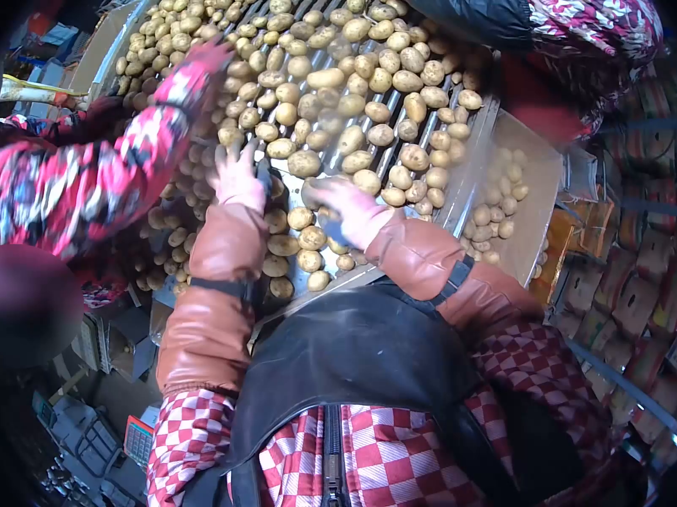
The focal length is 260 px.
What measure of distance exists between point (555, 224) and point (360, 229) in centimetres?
122.3

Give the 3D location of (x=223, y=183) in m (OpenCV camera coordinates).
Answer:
(-0.191, -0.116, 0.390)

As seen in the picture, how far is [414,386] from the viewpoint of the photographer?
0.173 m

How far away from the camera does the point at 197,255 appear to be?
0.332 m

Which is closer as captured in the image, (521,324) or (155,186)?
(521,324)

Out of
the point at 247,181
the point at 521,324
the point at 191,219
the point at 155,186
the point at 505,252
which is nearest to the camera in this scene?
the point at 521,324

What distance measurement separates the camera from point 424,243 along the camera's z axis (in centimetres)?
33.3

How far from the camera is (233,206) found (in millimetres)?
343

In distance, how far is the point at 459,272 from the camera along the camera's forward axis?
31.8 cm

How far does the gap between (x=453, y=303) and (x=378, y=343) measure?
14.2 cm

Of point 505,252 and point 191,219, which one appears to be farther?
point 505,252

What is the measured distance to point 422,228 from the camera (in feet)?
1.136

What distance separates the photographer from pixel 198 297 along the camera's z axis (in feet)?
0.982

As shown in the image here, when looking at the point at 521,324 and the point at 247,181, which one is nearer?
the point at 521,324

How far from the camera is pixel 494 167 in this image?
61.3cm

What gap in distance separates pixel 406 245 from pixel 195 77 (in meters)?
0.433

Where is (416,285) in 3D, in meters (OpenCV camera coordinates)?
(0.104, 0.043, 0.338)

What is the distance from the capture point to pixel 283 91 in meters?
0.419

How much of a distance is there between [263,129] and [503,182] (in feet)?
2.133

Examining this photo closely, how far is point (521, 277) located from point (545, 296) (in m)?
0.307

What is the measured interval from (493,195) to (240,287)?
2.164 feet

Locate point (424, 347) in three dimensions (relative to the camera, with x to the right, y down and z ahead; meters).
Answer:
(0.079, 0.088, 0.222)

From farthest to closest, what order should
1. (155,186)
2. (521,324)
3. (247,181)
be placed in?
(247,181) → (155,186) → (521,324)
